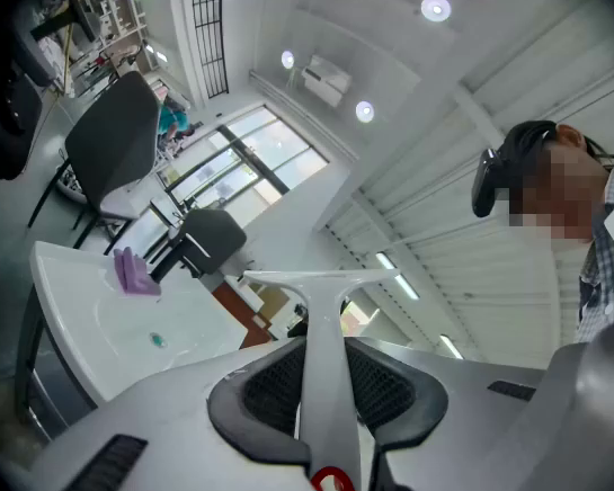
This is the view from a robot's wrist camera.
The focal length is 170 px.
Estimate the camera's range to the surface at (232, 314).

Roughly 1.32 m.

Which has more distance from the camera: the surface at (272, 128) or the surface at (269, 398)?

The surface at (272, 128).

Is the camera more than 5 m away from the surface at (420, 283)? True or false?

False.

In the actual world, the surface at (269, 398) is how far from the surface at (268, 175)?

Roughly 4.86 m.

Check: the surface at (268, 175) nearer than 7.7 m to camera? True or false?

True.

